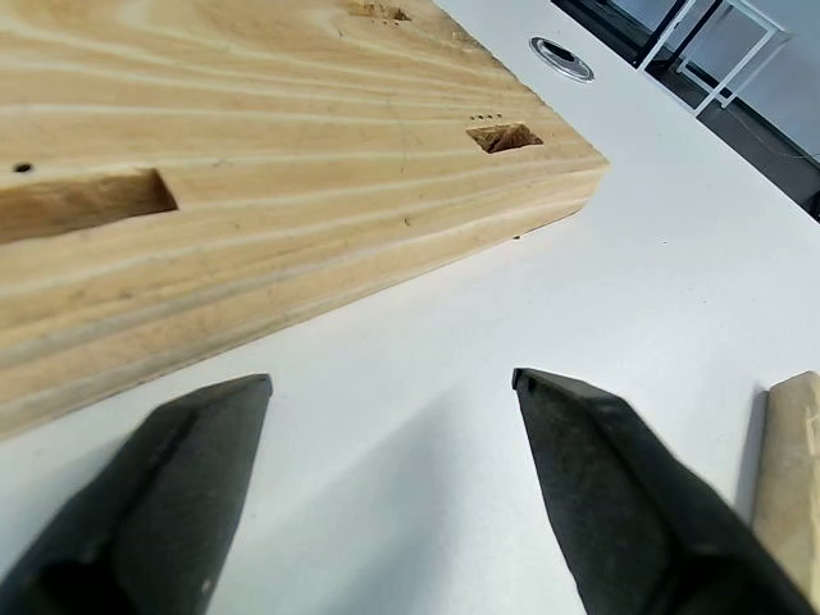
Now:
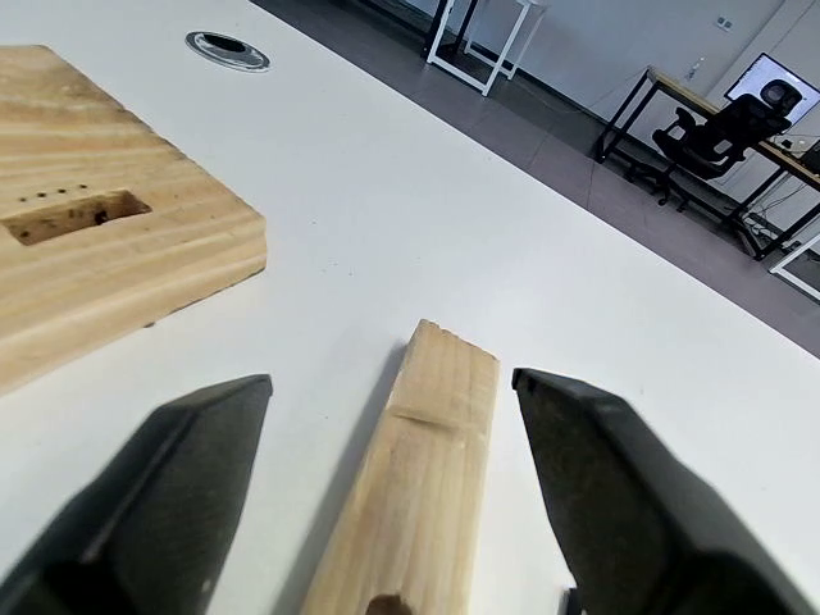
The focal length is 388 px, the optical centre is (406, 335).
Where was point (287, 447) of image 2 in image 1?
hidden
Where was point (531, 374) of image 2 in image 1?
on the gripper
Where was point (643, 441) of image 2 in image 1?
on the gripper
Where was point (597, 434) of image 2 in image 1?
on the gripper
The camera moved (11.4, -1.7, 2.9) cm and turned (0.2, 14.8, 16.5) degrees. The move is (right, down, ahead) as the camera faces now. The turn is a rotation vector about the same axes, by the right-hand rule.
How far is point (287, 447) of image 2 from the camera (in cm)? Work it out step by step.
In image 1: hidden, so can't triangulate
Estimated depth ≈ 13.6 cm
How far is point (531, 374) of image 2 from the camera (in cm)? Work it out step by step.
In image 1: it moves with the camera, so can't triangulate
Estimated depth ≈ 9.3 cm
